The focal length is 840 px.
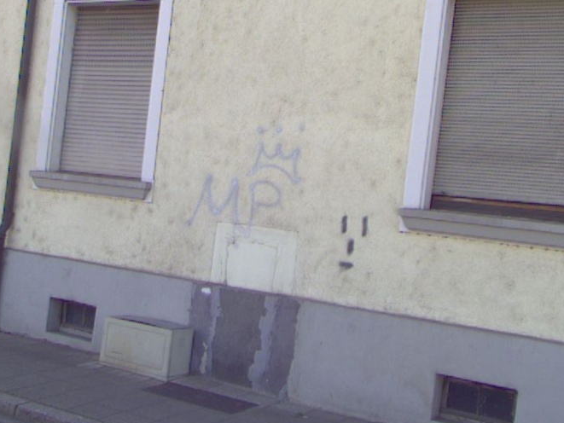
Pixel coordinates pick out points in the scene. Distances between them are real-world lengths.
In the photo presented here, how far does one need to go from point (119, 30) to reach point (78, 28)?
0.55m

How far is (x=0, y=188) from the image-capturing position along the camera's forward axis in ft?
29.4

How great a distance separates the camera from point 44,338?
27.6ft

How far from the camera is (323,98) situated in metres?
7.36

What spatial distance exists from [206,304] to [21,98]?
121 inches

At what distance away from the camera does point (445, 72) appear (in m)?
7.04

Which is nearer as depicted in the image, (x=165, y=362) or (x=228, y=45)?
(x=165, y=362)

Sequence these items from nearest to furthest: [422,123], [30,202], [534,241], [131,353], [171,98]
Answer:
[534,241]
[422,123]
[131,353]
[171,98]
[30,202]

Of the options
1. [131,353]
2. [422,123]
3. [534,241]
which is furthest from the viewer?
[131,353]

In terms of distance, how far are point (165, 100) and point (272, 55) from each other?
47.0 inches

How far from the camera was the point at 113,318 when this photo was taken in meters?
8.07

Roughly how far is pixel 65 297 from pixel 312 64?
3.34 metres

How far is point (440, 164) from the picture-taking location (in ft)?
23.2

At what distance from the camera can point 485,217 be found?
270 inches

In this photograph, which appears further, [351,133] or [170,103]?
[170,103]

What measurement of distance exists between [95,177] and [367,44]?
310cm

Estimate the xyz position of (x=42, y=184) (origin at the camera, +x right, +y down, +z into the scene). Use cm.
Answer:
(-250, -27, 857)

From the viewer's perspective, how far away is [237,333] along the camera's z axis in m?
7.47

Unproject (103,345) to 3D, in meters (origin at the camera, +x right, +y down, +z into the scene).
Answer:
(-1.70, 1.22, 7.82)

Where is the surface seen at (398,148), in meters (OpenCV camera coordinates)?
(0.93, -0.50, 7.06)

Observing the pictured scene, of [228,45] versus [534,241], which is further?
[228,45]

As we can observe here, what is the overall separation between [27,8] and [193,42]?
85.8 inches

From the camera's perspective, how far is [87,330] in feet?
27.7
